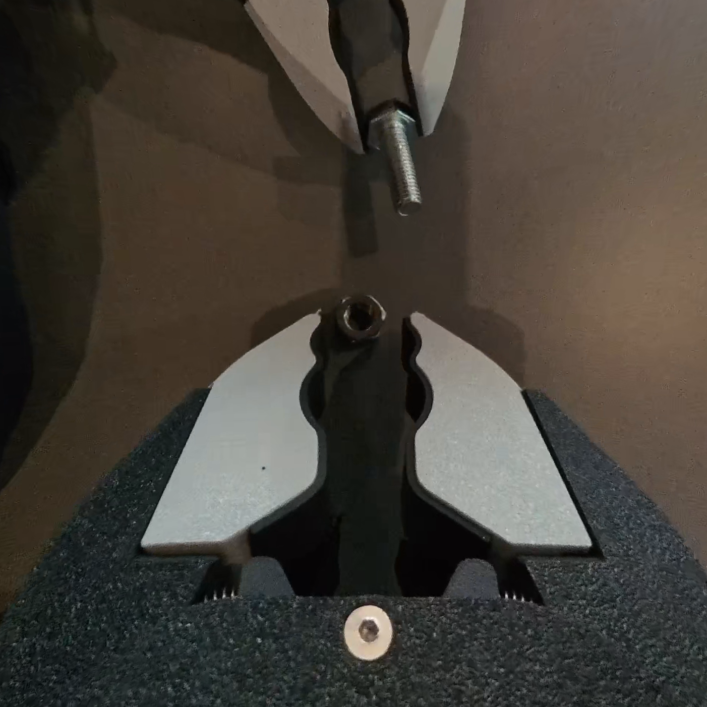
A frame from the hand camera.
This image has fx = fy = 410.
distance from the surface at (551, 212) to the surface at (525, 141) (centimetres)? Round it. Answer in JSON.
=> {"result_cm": 3}
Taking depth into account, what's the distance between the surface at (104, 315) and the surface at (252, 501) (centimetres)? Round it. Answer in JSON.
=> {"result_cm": 12}
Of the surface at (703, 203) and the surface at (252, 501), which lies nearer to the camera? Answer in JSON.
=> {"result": "surface at (252, 501)"}
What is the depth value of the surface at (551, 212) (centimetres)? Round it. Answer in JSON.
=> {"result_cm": 16}
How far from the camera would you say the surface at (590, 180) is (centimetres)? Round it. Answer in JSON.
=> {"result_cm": 16}
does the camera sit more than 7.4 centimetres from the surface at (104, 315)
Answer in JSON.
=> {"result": true}
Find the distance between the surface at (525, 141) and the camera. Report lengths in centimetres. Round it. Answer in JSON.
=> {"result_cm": 16}
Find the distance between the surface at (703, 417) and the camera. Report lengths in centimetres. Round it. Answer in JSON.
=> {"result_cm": 14}
